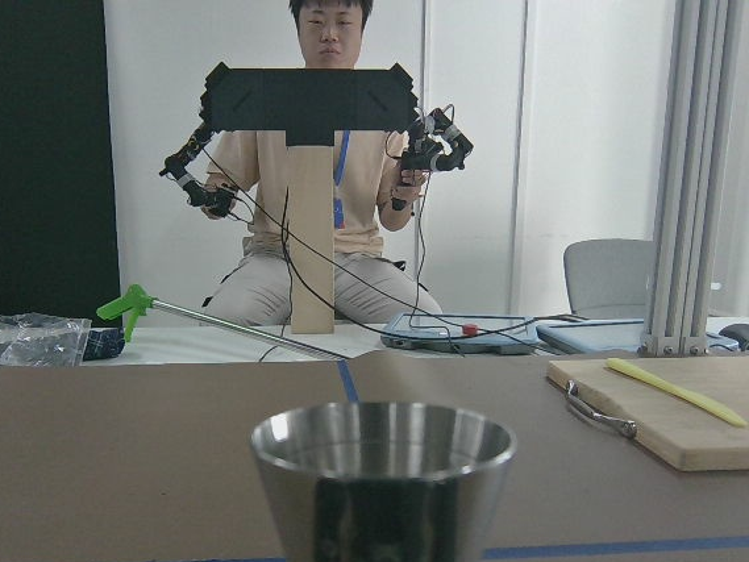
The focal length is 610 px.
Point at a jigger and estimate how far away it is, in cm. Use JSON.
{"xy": [382, 490], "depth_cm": 19.0}
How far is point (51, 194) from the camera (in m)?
2.360
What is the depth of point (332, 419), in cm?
28.1
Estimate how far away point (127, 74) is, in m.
2.381
